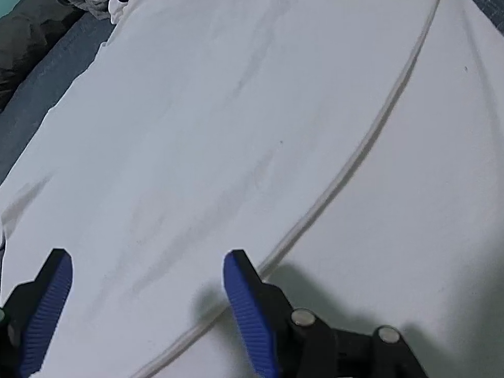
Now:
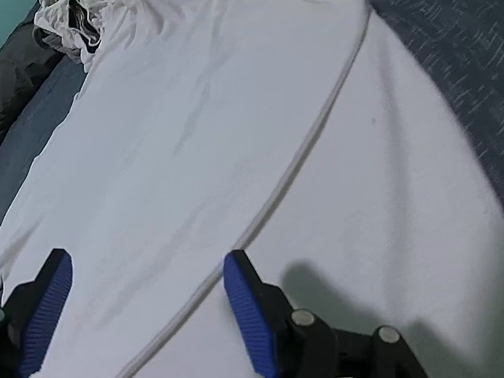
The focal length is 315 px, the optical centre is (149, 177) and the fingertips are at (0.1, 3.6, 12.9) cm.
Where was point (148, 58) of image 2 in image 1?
[193, 3]
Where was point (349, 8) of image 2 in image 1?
out of view
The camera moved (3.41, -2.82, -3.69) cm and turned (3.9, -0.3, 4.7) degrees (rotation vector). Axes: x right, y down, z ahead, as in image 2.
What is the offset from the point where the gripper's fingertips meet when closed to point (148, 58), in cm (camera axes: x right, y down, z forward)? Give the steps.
Same point in image 1: (193, 3)
Lens distortion: too large to triangulate
Estimated depth ≈ 33.6 cm
Right of the camera ≈ -0.1 cm
Down from the camera ≈ -13.4 cm
From the fingertips = (right, down, depth) - fingertips = (-0.1, -13.4, 33.6) - (0.1, 3.6, 12.9) = (-0.2, -17.0, 20.7) cm
Between the fingers? no
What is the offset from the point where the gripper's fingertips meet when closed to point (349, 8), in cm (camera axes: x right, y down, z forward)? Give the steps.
Same point in image 1: out of view, so can't triangulate
Estimated depth ≈ 15.1 cm
Right of the camera ≈ 13.0 cm
Down from the camera ≈ -11.0 cm
From the fingertips = (right, down, depth) - fingertips = (13.0, -11.0, 15.1) - (0.1, 3.6, 12.9) = (12.9, -14.6, 2.2) cm
Between the fingers? no
